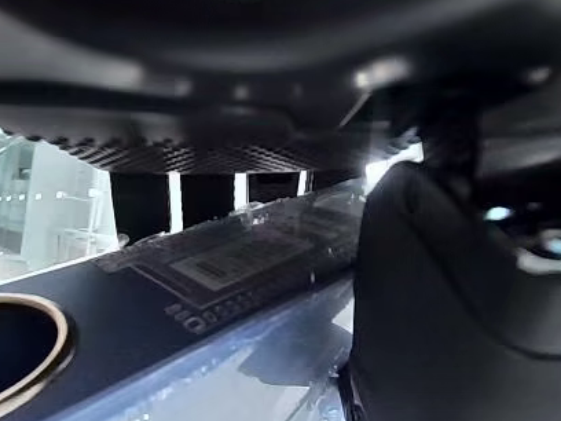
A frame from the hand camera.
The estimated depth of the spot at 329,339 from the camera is 8cm.
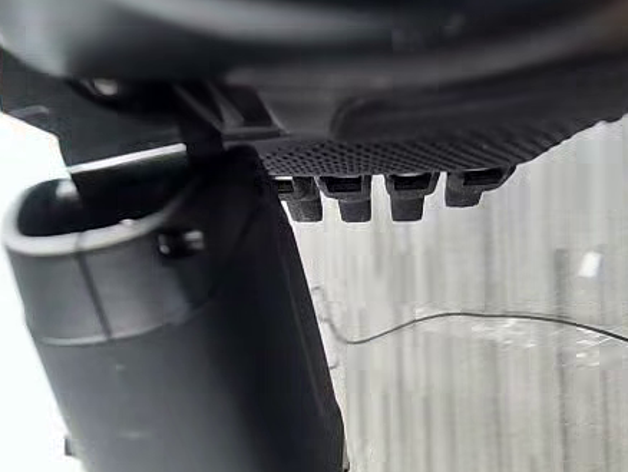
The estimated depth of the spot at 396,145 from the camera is 7cm.
